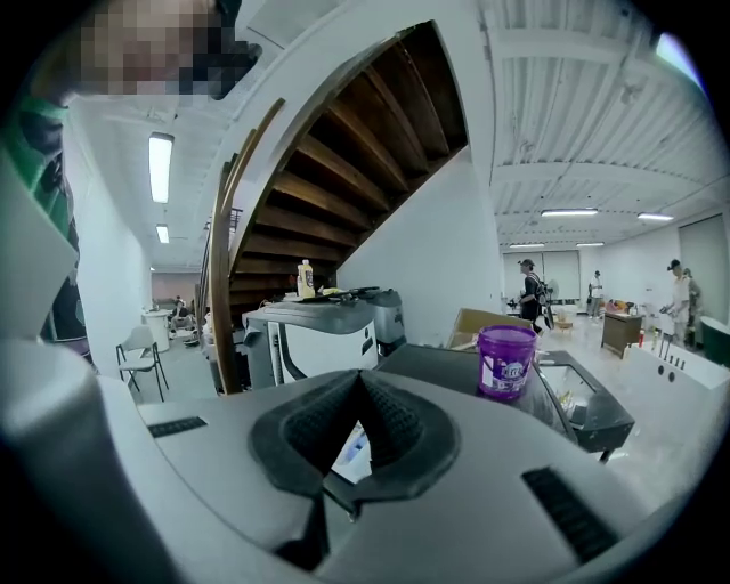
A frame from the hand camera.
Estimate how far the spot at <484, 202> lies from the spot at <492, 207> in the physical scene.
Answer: approximately 0.76 metres
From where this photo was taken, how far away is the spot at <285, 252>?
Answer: approximately 1.52 metres
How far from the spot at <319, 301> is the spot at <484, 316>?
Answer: approximately 1.15 metres
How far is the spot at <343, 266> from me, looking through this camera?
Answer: approximately 2.18 metres
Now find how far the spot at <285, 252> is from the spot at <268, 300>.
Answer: approximately 0.66 metres
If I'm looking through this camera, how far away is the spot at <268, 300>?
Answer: approximately 1.81 metres
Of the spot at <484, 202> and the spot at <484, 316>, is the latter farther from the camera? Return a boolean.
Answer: false
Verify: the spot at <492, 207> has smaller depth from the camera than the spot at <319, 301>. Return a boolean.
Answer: false
